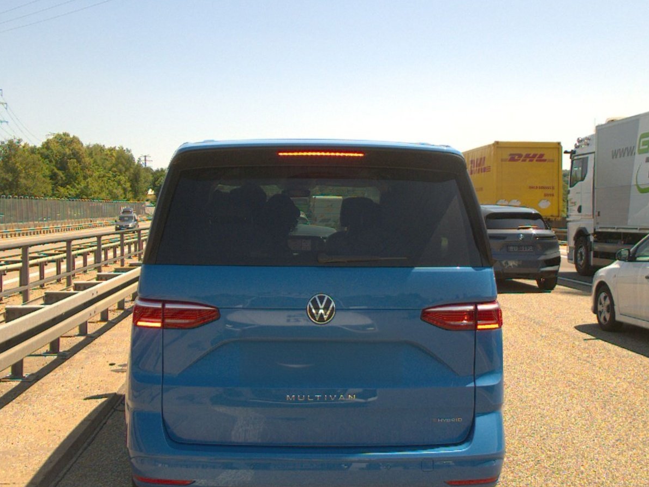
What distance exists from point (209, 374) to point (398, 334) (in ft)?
2.89

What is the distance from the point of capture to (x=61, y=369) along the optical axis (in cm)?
806

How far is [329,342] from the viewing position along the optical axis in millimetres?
4073

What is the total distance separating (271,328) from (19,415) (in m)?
3.13

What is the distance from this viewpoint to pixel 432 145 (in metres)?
4.24

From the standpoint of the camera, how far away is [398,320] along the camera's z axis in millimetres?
4057

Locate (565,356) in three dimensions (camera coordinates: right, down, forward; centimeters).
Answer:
(263, 118, 979)

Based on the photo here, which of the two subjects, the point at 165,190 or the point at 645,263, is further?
the point at 645,263

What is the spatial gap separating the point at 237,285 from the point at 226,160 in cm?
58

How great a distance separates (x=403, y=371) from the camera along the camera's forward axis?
4.07m

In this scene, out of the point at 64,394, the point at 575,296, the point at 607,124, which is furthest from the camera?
the point at 607,124

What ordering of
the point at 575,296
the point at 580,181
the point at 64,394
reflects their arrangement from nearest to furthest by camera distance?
the point at 64,394
the point at 575,296
the point at 580,181

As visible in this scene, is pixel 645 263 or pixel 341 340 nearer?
pixel 341 340

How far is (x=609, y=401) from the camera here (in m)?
7.51

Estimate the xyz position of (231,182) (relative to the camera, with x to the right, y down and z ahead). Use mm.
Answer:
(-431, -268, 4060)

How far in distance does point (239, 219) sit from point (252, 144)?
36 cm

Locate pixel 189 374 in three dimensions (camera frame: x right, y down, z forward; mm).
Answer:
(-621, 575, 4053)

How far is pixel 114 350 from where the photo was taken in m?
9.17

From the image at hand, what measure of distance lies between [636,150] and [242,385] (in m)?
17.6

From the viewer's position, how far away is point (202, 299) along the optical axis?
3.97 metres

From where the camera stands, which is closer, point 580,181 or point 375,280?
point 375,280

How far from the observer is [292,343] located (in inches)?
162

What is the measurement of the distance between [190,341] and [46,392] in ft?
11.5
